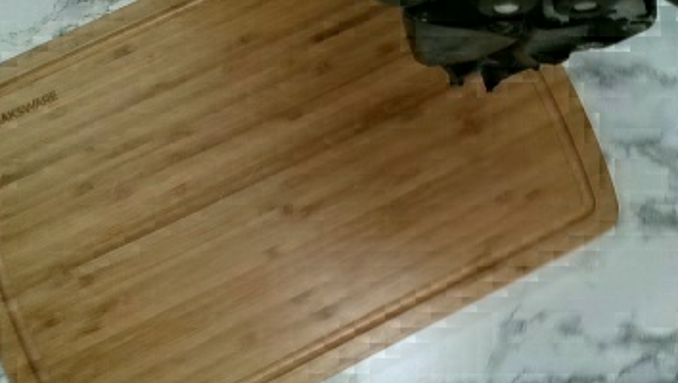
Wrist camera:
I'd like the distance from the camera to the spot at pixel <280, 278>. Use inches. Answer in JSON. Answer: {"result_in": 15.7}
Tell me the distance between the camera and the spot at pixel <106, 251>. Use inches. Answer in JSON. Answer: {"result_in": 16.0}
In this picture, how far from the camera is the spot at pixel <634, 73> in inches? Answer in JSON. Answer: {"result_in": 16.9}
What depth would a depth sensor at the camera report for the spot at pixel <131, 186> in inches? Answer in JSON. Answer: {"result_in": 16.3}
